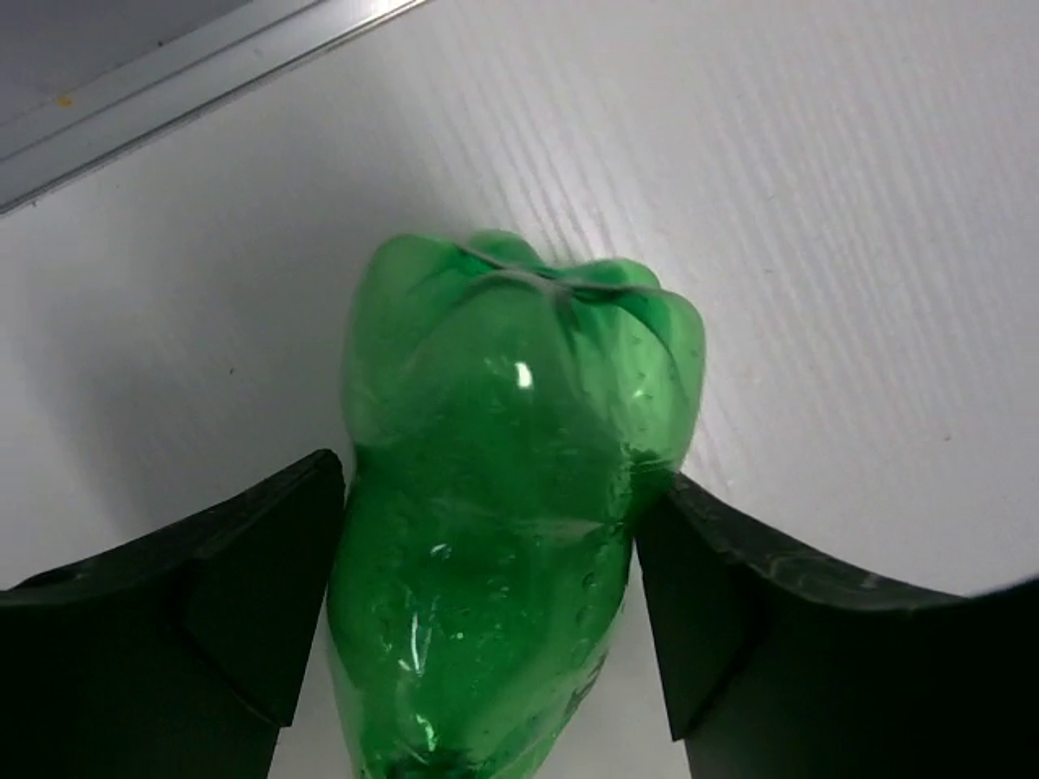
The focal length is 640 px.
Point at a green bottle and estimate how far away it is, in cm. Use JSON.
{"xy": [521, 393], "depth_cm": 10.6}
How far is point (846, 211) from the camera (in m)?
0.154
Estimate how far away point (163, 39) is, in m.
0.136
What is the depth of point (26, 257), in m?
0.141
